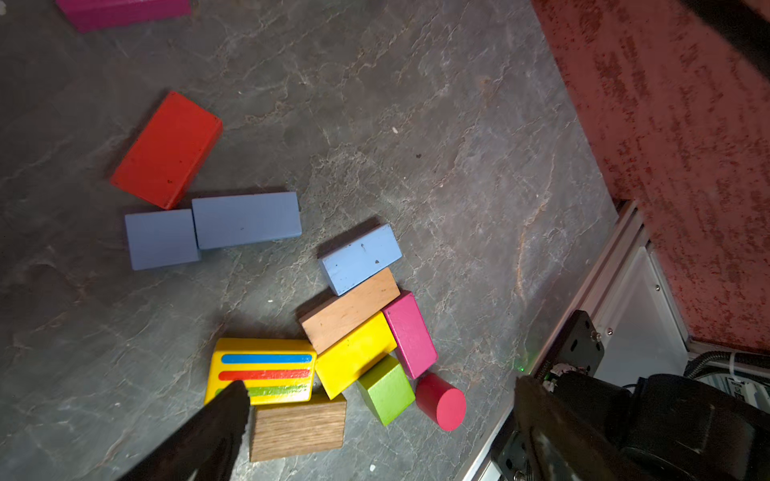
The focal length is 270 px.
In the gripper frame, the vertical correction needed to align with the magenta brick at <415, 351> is 86 mm down.
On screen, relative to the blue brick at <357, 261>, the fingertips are lower.
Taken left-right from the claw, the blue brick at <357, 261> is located 18 mm left.
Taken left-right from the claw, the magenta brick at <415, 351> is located 27 mm right.
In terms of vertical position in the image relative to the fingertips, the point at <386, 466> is further down.
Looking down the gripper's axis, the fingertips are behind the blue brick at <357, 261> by 109 mm.
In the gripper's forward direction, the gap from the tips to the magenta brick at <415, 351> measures 93 mm.
